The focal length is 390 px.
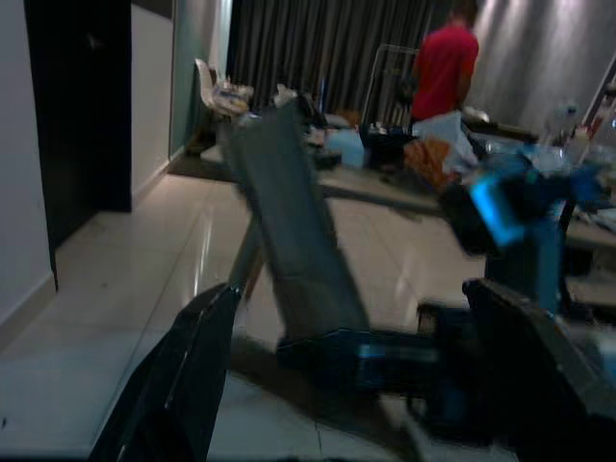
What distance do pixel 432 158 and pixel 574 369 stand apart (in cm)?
84.4

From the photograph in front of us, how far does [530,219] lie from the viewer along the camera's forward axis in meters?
0.172

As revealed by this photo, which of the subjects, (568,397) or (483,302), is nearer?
(568,397)

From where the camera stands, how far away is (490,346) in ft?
0.313

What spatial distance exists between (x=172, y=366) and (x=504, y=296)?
7.6cm

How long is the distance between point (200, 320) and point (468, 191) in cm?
13.8

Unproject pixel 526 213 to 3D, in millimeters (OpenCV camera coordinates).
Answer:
(95, -6, 172)

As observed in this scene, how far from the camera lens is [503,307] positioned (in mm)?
90

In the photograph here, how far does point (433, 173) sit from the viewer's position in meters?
0.882

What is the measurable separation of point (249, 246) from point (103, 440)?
86.6 cm

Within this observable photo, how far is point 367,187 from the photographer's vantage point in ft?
2.929

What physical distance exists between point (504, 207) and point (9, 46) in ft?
3.729

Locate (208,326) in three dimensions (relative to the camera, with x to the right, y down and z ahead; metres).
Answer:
(-0.023, 0.022, 0.086)

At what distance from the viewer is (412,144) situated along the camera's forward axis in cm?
89.1

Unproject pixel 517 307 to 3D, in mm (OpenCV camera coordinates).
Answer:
(46, 18, 87)

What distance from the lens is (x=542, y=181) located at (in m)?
0.168

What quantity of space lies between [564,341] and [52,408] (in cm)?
107.4

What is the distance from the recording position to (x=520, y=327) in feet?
0.277

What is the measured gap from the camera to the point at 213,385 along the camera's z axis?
8.4 cm
